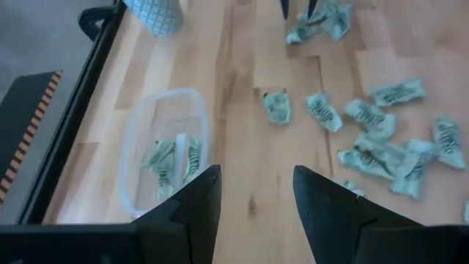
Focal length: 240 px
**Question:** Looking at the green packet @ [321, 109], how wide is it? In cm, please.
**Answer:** Roughly 2.3 cm.

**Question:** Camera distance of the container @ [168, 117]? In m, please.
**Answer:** Its depth is about 0.329 m.

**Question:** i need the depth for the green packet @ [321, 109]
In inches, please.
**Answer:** 10.7 in.

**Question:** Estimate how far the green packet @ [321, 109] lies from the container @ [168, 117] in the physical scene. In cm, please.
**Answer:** About 19.9 cm apart.

